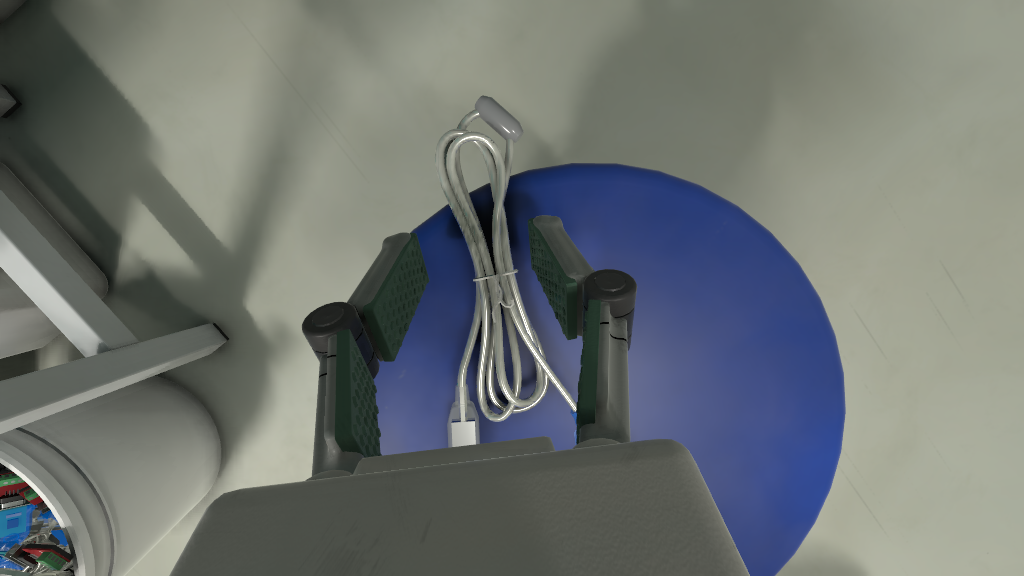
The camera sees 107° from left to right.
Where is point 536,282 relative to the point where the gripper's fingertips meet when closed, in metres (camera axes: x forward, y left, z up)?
(0.041, -0.027, -0.008)

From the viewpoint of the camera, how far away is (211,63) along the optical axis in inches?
23.69

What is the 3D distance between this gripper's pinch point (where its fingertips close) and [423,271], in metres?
0.024

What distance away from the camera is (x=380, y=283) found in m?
0.129

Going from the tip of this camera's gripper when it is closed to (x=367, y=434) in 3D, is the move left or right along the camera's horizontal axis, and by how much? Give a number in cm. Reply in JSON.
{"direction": "left", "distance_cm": 2.1}

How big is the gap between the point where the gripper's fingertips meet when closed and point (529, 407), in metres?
0.089

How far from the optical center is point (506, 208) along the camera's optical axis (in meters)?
0.195

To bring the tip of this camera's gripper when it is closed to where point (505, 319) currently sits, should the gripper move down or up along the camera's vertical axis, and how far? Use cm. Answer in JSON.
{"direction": "down", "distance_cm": 2.6}

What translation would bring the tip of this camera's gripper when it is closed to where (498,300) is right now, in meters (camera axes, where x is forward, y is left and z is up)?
(0.025, -0.008, -0.017)

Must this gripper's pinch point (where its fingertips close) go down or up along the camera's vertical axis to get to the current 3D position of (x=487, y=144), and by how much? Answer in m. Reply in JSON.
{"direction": "up", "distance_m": 0.057}

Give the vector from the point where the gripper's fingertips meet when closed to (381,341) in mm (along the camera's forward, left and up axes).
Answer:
(-31, 28, -28)

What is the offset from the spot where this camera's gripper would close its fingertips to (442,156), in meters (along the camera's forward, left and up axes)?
(0.022, 0.018, 0.051)

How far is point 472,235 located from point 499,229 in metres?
0.013

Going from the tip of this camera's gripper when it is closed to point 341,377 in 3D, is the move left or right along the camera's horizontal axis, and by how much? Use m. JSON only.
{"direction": "left", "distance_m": 0.028}

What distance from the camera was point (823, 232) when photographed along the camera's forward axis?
64.4 cm

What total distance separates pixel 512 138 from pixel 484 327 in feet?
0.307

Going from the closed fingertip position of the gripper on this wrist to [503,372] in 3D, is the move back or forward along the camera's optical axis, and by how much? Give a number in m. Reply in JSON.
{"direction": "forward", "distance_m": 0.028}

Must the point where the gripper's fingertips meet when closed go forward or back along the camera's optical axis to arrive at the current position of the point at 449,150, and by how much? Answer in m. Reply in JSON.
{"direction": "forward", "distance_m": 0.020}

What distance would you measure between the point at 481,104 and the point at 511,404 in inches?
5.78

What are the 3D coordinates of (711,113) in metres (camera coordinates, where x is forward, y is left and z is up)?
(0.618, -0.321, 0.281)
